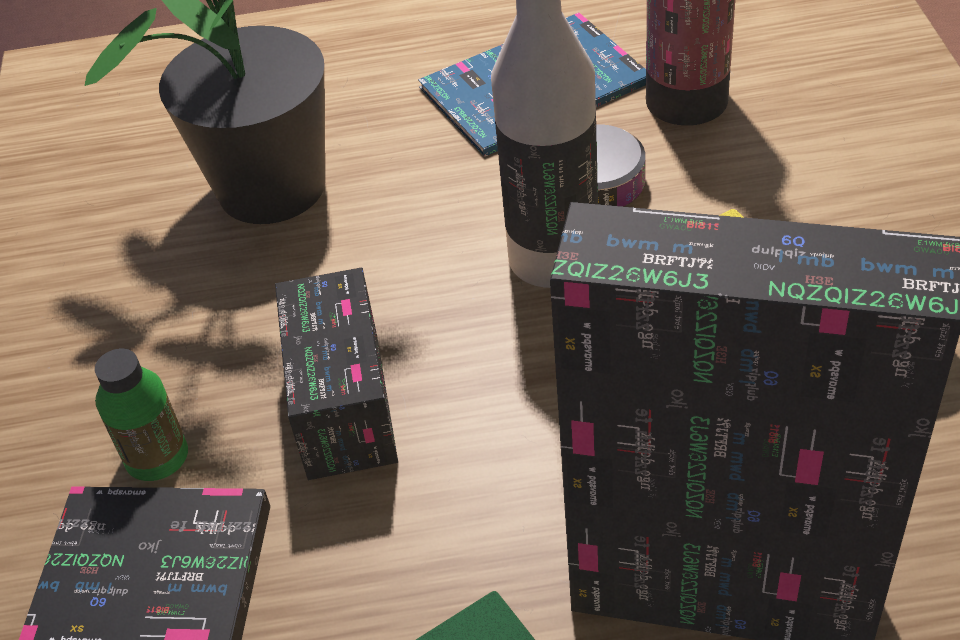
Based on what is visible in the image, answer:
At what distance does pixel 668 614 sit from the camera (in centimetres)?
83.6

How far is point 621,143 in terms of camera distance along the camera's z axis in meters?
1.123

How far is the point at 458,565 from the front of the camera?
0.893 metres

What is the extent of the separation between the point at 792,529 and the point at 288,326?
400 millimetres

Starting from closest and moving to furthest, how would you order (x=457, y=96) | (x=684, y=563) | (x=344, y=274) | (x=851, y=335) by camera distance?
(x=851, y=335) < (x=684, y=563) < (x=344, y=274) < (x=457, y=96)

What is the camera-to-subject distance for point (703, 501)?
2.417 feet

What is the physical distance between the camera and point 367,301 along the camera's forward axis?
3.164ft

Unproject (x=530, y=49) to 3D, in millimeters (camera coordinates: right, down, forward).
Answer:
(35, -189, 911)

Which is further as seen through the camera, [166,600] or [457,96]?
[457,96]

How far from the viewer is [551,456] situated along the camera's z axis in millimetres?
948

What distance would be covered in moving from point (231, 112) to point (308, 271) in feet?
0.480

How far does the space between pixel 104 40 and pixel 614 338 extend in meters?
0.895

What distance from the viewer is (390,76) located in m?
1.274

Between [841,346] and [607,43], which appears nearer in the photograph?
[841,346]

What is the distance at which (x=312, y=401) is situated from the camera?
0.903 meters

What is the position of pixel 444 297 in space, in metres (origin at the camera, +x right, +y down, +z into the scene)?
(-0.029, -0.018, 1.066)

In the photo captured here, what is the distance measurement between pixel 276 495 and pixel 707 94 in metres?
0.528
